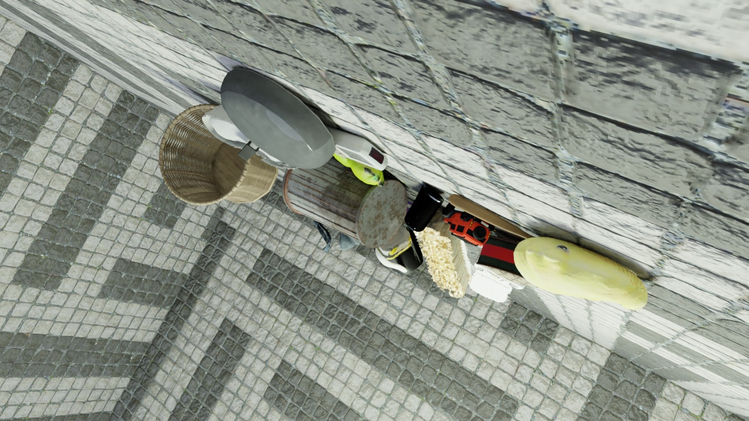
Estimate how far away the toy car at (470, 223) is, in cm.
80.3
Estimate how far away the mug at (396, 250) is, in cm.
105.0
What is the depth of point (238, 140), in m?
0.923
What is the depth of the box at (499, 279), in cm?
109.9
